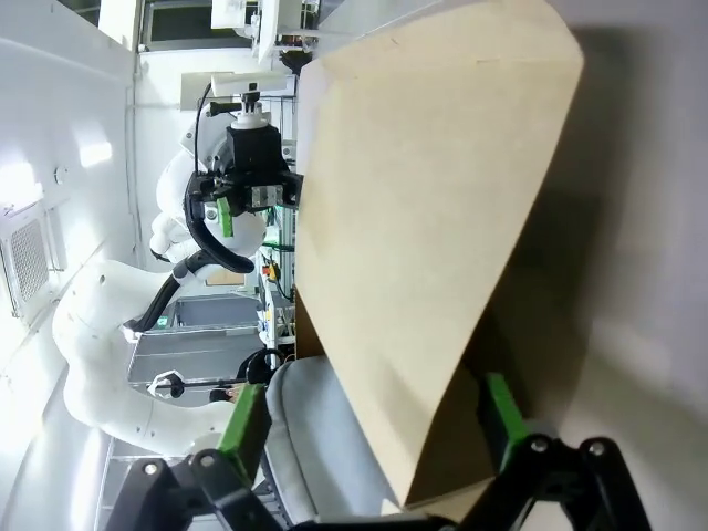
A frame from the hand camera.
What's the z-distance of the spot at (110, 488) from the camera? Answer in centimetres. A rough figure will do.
About 269 cm.
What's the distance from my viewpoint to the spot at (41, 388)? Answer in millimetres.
About 2136 mm.
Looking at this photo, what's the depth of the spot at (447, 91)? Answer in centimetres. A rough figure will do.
About 15 cm.
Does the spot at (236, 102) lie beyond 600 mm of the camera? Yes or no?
No.
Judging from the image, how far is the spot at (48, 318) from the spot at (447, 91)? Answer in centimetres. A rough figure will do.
About 327 cm.
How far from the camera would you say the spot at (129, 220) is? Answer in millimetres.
About 4911 mm.
